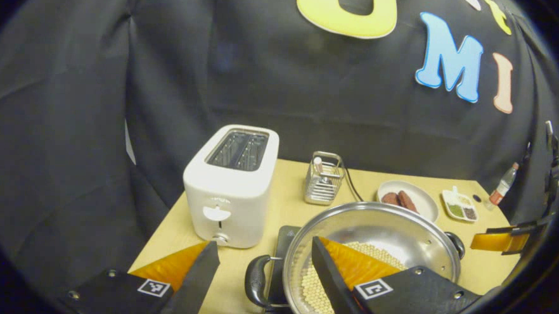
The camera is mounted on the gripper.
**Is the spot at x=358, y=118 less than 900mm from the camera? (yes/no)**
Yes.

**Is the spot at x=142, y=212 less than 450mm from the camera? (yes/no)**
No.

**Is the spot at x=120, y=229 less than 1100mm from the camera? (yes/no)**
Yes.

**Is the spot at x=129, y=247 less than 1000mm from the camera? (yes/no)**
Yes.

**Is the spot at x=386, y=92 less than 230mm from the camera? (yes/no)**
No.

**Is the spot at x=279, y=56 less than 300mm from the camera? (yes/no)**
No.

